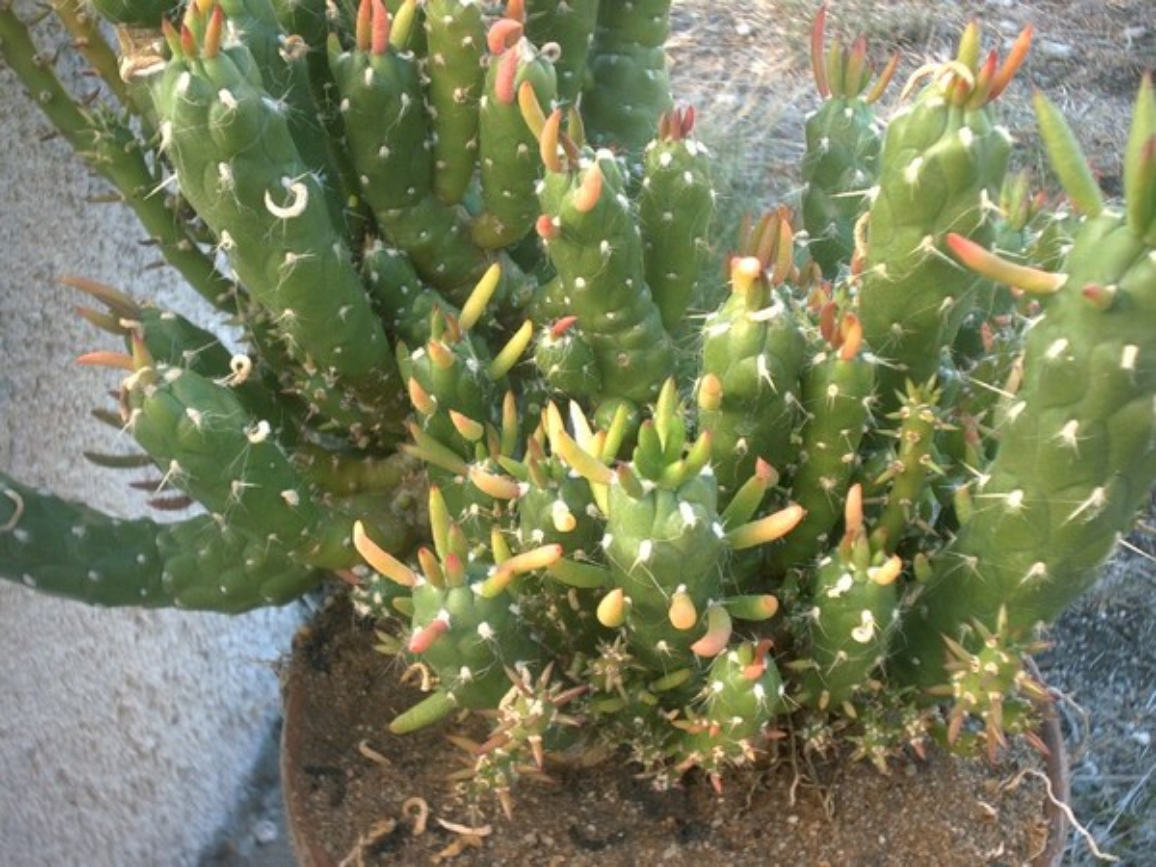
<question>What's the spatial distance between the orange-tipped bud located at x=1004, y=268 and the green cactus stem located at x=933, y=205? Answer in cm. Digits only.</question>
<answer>8.7</answer>
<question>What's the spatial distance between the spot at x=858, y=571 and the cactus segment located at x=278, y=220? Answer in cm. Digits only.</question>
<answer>26.5</answer>
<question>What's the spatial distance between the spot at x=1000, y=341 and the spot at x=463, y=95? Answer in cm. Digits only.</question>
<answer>25.2</answer>
